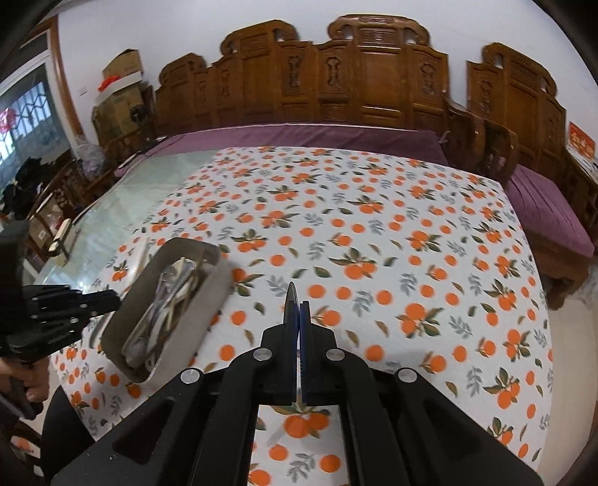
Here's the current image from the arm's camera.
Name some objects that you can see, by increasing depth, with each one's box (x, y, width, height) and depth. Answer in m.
1. purple seat cushion: [146, 123, 302, 43]; 0.798 m
2. carved wooden sofa: [156, 14, 331, 157]; 0.832 m

